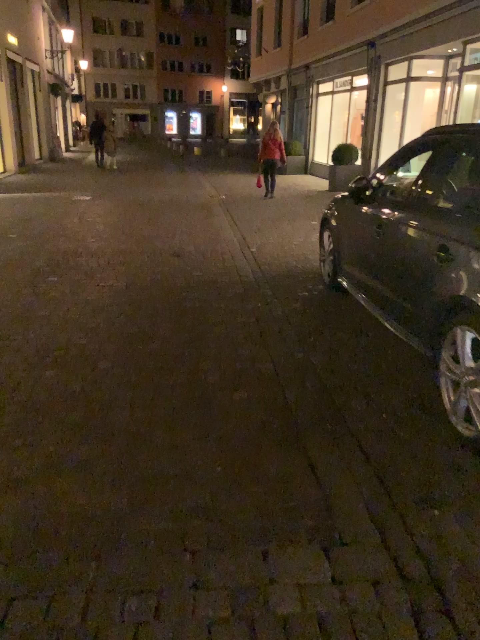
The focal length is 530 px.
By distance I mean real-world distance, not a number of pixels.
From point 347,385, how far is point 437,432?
600mm

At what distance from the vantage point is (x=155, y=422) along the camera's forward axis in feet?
8.52

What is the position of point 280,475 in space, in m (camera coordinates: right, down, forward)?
(0.17, 0.68, 2.23)

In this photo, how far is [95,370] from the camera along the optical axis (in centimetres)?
314

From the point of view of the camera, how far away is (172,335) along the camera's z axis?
12.2 feet

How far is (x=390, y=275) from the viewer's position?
324 cm

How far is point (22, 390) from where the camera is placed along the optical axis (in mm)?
2893

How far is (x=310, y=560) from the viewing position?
177 centimetres

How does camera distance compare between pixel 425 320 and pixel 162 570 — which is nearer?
pixel 162 570

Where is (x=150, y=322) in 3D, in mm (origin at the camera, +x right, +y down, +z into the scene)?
(-659, 71, 3955)

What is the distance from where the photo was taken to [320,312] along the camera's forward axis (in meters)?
4.25

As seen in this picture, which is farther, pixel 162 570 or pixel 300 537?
pixel 300 537

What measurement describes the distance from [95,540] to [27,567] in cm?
22

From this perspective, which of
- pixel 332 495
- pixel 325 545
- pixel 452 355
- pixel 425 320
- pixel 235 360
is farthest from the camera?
pixel 235 360

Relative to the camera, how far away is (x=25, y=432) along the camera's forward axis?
8.13 ft

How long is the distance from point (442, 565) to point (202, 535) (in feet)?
2.66

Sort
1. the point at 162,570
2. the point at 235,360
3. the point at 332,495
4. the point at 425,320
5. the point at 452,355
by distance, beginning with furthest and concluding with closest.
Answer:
the point at 235,360
the point at 425,320
the point at 452,355
the point at 332,495
the point at 162,570

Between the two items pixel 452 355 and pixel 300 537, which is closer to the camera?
pixel 300 537

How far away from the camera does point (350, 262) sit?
4098 millimetres

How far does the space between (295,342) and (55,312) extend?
1.88 m

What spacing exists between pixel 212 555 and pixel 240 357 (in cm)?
171

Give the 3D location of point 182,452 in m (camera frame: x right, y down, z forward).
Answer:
(-0.25, 0.62, 2.35)

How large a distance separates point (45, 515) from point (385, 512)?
126 cm
